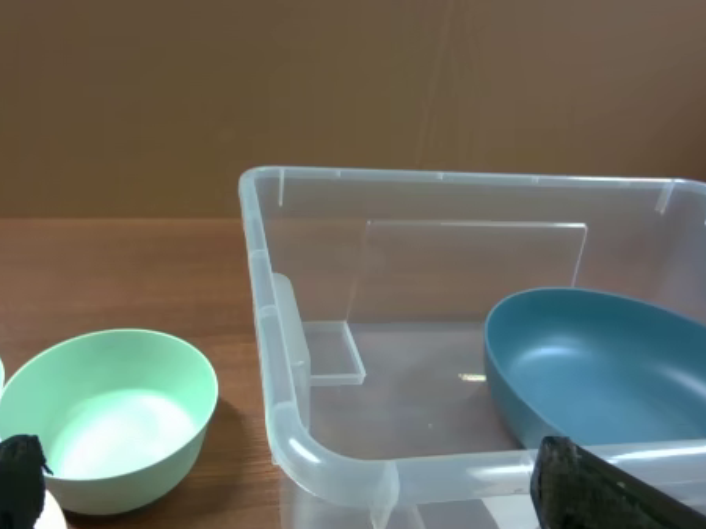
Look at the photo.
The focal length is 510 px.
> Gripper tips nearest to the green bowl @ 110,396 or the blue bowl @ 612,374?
the green bowl
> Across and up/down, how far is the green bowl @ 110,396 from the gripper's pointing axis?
left by 12.1 cm, down by 14.6 cm
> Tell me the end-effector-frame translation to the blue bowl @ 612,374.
right by 23.2 cm, down by 14.9 cm, forward by 22.8 cm
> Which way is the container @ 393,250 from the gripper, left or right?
right
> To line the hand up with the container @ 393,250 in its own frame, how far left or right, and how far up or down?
right by 8.0 cm, down by 8.3 cm
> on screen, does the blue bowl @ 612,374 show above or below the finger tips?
above
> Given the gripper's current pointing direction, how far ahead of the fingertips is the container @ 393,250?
30.0 cm
